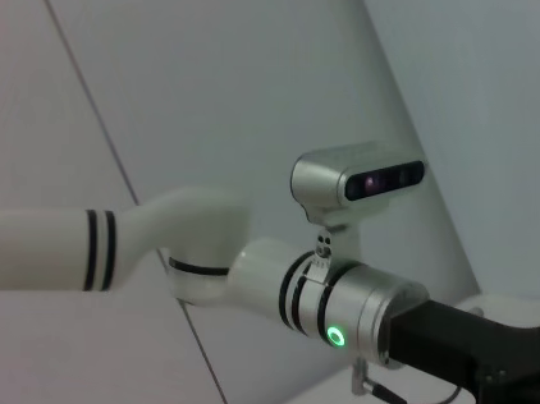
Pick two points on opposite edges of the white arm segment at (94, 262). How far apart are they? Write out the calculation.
True span ≈ 6.2 cm
Edge pixels: (88, 211), (98, 291)
Span in the image = √((98 − 88)² + (291 − 211)²) = 81 px
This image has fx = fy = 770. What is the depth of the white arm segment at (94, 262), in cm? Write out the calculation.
Depth = focal length × true span ÷ span in the image = 770 × 6.2 ÷ 81 = 58.9 cm
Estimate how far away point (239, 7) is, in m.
1.000
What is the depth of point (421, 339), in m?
0.540
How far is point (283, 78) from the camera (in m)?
1.025
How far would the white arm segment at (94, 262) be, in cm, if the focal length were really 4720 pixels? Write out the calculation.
Depth = focal length × true span ÷ span in the image = 4720 × 6.2 ÷ 81 = 361.3 cm
